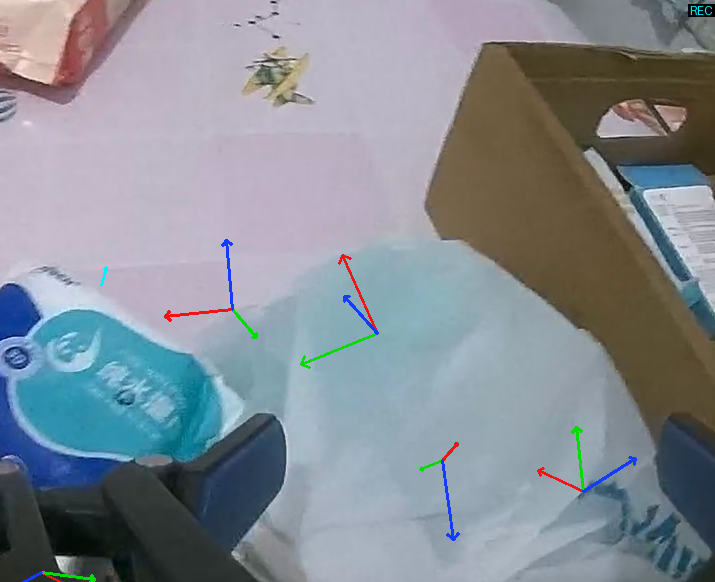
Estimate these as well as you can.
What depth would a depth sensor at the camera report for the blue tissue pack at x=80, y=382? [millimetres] 251
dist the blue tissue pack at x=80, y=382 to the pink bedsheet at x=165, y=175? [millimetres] 169
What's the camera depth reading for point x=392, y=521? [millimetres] 187
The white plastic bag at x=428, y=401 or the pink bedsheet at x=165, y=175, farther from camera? pink bedsheet
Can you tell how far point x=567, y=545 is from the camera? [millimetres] 189
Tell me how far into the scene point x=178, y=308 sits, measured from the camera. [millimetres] 336
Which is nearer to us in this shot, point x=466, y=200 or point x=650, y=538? point x=650, y=538
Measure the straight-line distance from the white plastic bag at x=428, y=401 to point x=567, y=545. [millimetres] 59
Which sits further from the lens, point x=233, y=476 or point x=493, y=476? point x=493, y=476
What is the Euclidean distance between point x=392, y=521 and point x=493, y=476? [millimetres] 31
